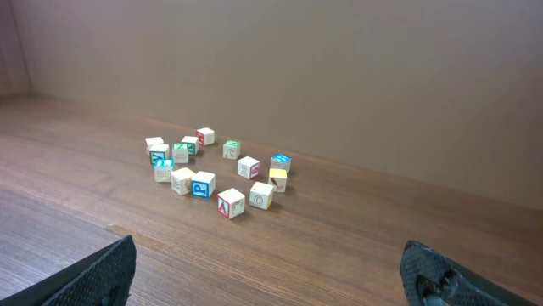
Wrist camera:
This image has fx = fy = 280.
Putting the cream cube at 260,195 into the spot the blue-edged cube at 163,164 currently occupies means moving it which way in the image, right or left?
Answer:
left
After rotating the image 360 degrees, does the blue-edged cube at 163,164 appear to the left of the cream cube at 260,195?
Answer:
yes
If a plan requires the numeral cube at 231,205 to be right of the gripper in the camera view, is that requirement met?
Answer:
no
